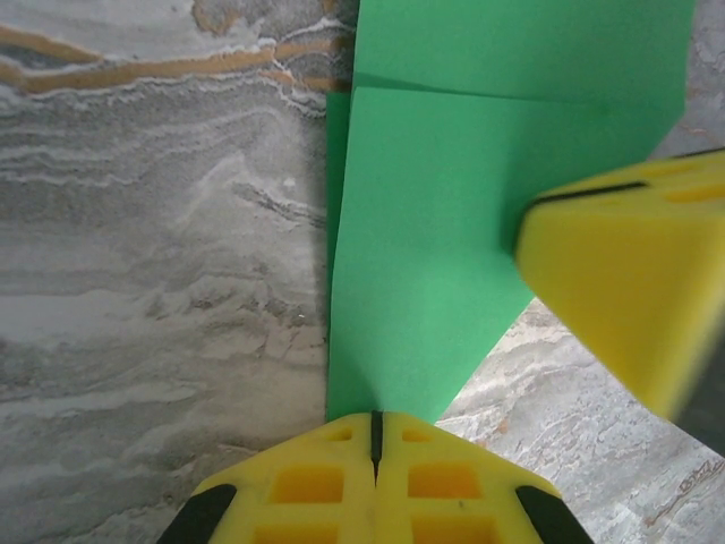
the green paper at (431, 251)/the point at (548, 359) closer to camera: the green paper at (431, 251)
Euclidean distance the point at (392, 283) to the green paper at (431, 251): 1.1 cm
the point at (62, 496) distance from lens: 6.6 cm
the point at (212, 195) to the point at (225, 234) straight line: 0.6 cm
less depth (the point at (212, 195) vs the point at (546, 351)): the point at (212, 195)
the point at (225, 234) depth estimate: 6.9 cm
